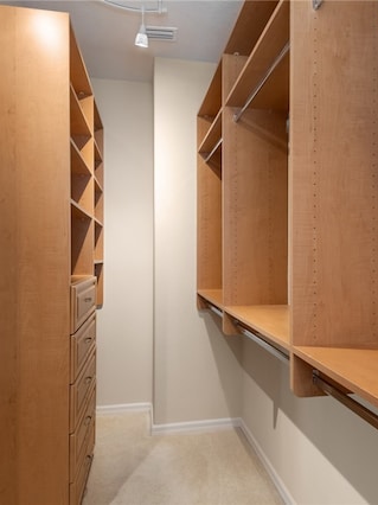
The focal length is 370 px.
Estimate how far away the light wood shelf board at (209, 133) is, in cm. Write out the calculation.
Opposite edges: (222, 109), (202, 155)
Actual size ≈ 35.5 cm
Apparent size = √((222 - 202)² + (155 - 109)²) = 50 px
Depth = focal length · actual size / apparent size = 370 · 35.5 / 50 = 262.7 cm
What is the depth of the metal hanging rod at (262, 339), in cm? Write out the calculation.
Opposite edges: (235, 323), (289, 359)
Actual size ≈ 25.9 cm
Apparent size = √((289 - 235)² + (359 - 323)²) = 65 px
Depth = focal length · actual size / apparent size = 370 · 25.9 / 65 = 147.4 cm
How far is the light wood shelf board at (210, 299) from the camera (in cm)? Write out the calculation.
Opposite edges: (197, 295), (222, 295)
Actual size ≈ 17.0 cm
Apparent size = 222 - 197 = 25 px
Depth = focal length · actual size / apparent size = 370 · 17.0 / 25 = 251.6 cm
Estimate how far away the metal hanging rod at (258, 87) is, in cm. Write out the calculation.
Opposite edges: (289, 44), (234, 120)
Actual size ≈ 41.0 cm
Apparent size = √((289 - 234)² + (120 - 44)²) = 94 px
Depth = focal length · actual size / apparent size = 370 · 41.0 / 94 = 161.4 cm
